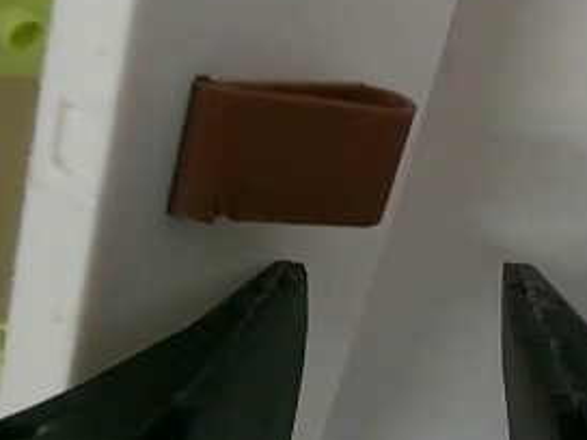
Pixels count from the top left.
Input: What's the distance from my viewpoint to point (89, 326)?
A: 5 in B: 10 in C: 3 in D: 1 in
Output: A: 5 in
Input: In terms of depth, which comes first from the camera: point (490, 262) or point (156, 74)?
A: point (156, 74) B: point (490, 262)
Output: A: point (156, 74)
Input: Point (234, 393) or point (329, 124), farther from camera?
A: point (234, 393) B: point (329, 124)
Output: B: point (329, 124)
